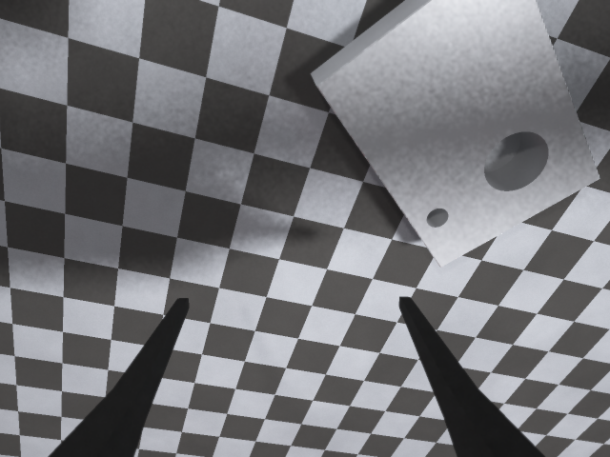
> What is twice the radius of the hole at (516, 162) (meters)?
0.03
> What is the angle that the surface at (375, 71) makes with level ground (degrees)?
0
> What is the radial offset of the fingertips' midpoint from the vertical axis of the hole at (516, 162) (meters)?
0.11
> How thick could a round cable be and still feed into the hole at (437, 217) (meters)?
0.01
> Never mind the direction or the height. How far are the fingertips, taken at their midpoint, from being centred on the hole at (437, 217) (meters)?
0.08
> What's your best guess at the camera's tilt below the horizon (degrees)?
59
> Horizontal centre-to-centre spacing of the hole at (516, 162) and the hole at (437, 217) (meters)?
0.04
